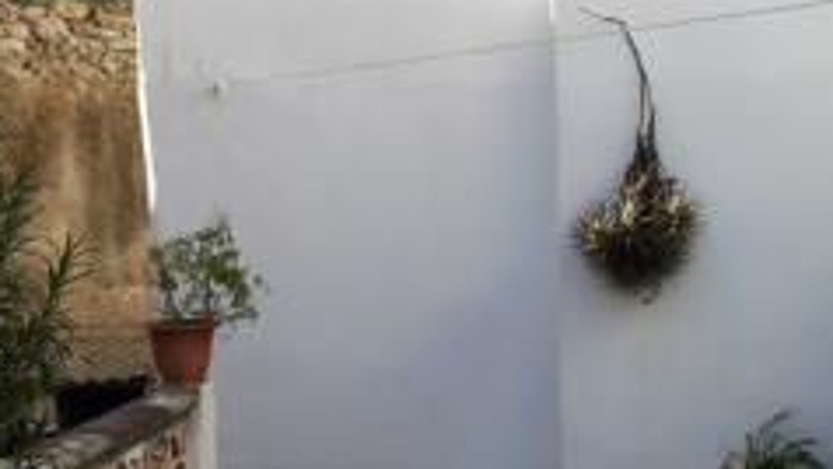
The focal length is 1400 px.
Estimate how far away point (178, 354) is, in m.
5.14
